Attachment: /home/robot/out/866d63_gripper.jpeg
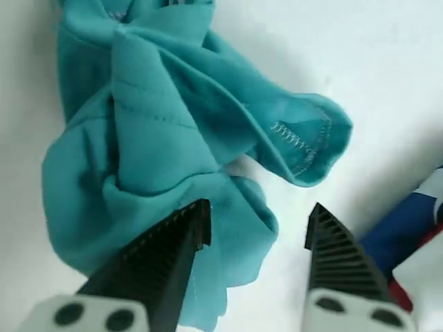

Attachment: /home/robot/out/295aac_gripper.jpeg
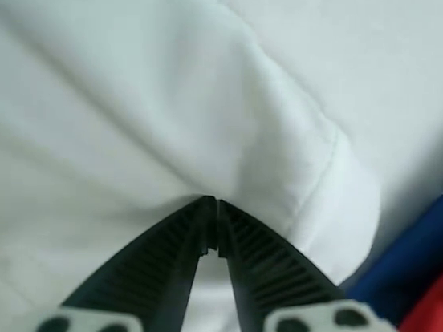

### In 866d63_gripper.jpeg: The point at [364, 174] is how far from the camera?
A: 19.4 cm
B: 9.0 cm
A

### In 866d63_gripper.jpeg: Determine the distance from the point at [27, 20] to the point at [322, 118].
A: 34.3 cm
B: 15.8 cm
B

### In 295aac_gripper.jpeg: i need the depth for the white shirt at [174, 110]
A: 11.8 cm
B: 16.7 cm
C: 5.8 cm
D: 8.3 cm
A

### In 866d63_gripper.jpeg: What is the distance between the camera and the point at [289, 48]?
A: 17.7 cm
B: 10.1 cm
A

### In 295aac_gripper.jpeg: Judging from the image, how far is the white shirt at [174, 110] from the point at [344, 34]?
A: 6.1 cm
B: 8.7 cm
A

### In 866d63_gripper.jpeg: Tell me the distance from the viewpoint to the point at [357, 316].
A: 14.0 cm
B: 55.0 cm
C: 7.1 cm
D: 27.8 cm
C

